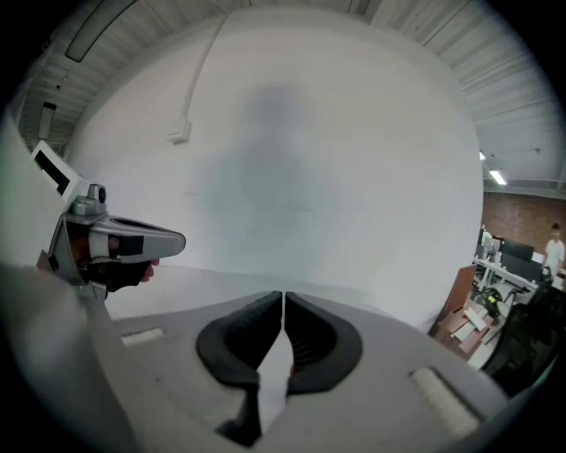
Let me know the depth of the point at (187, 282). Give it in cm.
39.9 cm

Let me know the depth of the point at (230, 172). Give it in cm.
43.5 cm

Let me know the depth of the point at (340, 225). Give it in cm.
45.5 cm

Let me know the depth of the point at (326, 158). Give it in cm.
41.8 cm

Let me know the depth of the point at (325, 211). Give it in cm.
44.9 cm

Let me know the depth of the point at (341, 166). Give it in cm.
42.1 cm

